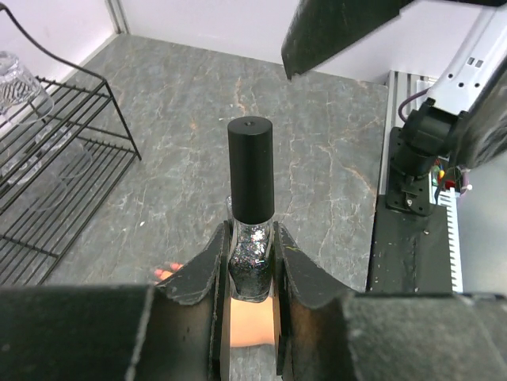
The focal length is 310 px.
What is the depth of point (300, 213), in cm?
50.8
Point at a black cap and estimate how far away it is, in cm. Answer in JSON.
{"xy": [250, 132], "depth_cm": 9.4}
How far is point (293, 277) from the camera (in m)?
0.085
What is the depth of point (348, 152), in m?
0.590
